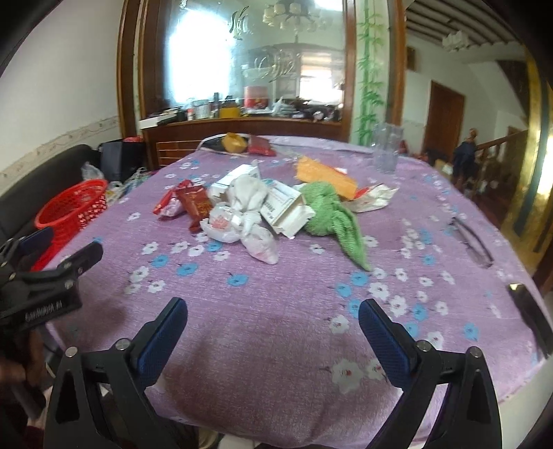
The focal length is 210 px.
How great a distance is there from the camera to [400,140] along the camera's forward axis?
0.479 m

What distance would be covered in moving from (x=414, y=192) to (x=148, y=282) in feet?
1.834

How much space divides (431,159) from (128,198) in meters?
4.900

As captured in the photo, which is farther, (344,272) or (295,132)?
(295,132)

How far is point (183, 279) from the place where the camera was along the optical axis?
20.6 cm

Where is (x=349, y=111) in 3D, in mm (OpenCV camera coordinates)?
(362, -596, 815)

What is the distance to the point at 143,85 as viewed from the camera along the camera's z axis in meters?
0.902

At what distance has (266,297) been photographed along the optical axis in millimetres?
192

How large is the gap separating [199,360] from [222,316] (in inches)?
1.81

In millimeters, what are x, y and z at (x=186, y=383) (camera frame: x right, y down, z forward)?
(-61, 103, 116)

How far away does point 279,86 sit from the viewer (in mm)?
929

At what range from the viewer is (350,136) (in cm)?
99.6

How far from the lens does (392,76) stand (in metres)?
0.697

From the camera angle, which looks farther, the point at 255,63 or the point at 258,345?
the point at 255,63

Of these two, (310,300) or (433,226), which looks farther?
(433,226)

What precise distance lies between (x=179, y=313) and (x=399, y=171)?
27.64 inches

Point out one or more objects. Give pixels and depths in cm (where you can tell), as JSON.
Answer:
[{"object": "red mesh basket", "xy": [70, 209]}, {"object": "dark phone", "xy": [528, 304]}, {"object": "green cloth", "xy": [328, 214], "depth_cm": 24.7}, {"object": "orange box", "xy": [325, 176]}, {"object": "purple flowered cloth", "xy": [277, 311], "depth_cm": 17.9}]

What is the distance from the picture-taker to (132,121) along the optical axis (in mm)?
1138
